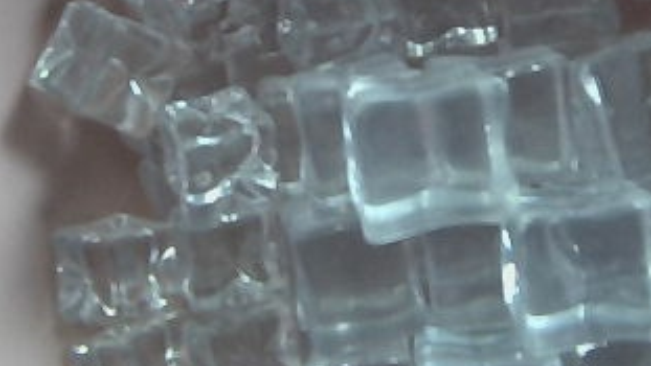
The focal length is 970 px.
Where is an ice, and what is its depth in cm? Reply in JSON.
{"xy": [105, 65], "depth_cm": 17.3}
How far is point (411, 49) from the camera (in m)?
0.178
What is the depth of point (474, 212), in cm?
16.7
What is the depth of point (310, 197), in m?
0.178
